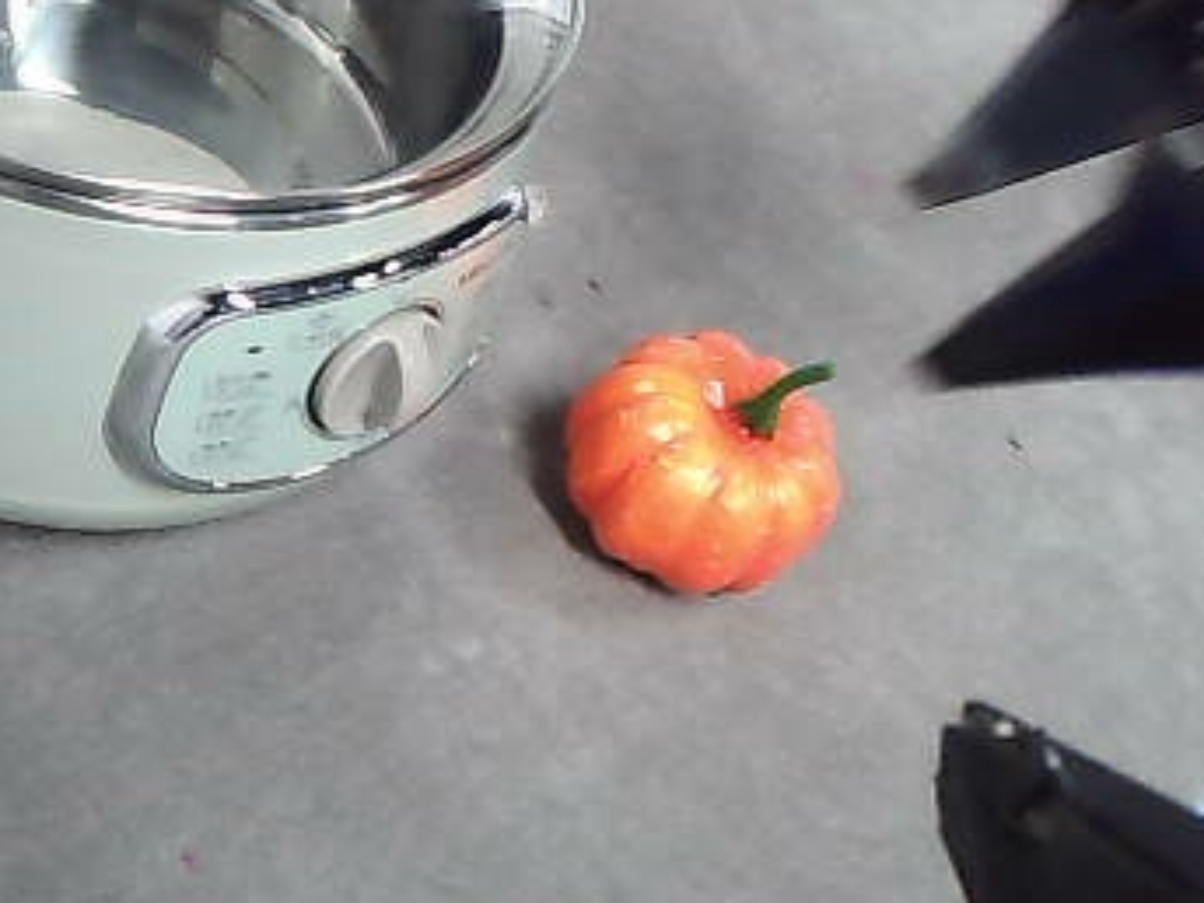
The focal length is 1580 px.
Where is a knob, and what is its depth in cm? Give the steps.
Location: (376, 379)
Endpoints: (313, 411), (441, 346)
Size in pixels = √((441 − 313)² + (411 − 346)²) = 144 px
Real size ≈ 3.9 cm
Depth = focal length × real size ÷ size in pixels = 1580 × 3.9 ÷ 144 = 42.8 cm
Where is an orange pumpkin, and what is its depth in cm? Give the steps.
Location: (705, 474)
Endpoints: (568, 460), (834, 460)
Size in pixels = 834 − 568 = 266 px
Real size ≈ 8.1 cm
Depth = focal length × real size ÷ size in pixels = 1580 × 8.1 ÷ 266 = 48.1 cm
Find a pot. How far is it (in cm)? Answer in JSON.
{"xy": [89, 19], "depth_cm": 49.8}
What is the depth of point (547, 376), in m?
0.535
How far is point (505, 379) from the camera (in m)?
0.529
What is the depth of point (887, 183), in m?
0.656
